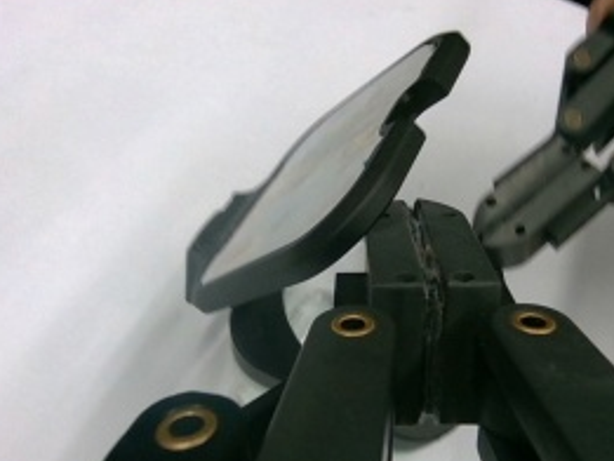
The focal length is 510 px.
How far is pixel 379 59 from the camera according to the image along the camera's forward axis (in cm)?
34.7

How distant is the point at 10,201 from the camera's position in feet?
0.84

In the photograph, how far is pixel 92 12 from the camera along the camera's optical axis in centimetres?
34.0

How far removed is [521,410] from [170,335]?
0.611 ft

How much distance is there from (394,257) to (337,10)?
325 mm

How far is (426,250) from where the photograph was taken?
0.10 meters

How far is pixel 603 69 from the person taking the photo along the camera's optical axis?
5.83 inches

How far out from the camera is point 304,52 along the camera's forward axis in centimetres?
34.2

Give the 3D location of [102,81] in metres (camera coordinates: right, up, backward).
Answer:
(-0.113, 0.084, -0.307)

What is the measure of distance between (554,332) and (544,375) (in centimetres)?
1.1

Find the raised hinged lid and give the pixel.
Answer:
(330, 168)

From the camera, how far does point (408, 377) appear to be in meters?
0.08

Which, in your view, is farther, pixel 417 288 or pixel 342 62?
pixel 342 62

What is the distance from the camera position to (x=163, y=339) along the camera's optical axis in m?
0.22

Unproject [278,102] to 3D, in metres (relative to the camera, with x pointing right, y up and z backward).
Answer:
(-0.015, 0.076, -0.313)

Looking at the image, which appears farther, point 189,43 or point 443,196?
point 189,43

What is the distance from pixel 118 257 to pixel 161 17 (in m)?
0.18

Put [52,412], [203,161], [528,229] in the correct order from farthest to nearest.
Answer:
1. [203,161]
2. [52,412]
3. [528,229]
